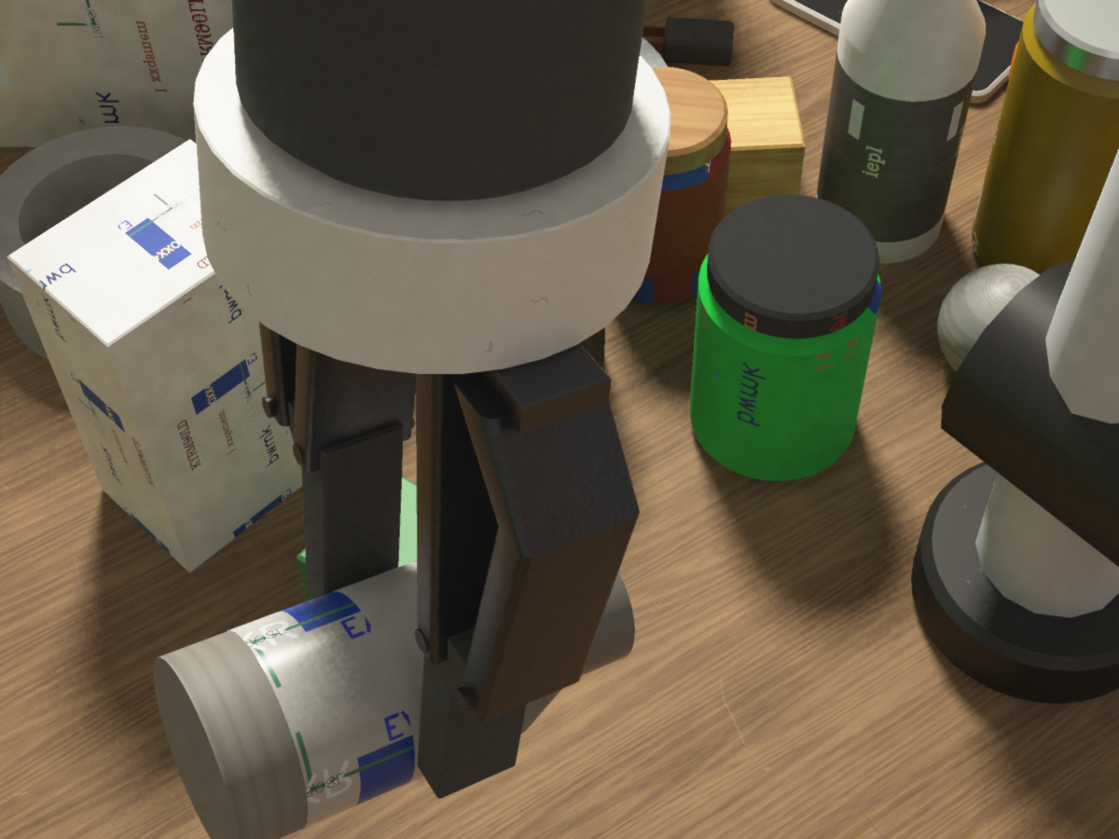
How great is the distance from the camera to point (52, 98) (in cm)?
86.5

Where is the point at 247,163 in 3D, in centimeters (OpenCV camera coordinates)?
(-4.5, -3.7, 24.6)

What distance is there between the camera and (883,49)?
737mm

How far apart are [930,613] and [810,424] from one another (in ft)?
0.303

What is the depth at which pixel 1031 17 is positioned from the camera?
2.417 ft

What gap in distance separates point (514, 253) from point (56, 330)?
45.0 centimetres

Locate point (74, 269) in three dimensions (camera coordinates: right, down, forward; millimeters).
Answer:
(-180, -55, 633)

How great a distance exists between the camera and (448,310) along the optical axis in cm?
24.6

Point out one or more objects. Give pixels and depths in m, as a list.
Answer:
- box (158, 363): 0.638 m
- jar (783, 336): 0.676 m

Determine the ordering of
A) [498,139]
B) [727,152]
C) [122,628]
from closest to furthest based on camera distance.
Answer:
1. [498,139]
2. [122,628]
3. [727,152]

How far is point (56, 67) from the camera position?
0.849 metres

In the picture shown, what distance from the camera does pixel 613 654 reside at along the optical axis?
1.219ft

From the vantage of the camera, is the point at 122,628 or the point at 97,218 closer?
the point at 97,218

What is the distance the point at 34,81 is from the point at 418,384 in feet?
2.142

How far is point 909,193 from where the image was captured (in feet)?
2.612

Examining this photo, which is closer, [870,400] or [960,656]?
[960,656]

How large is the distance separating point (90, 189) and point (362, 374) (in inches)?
21.84

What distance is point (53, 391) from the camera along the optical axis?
0.796 m
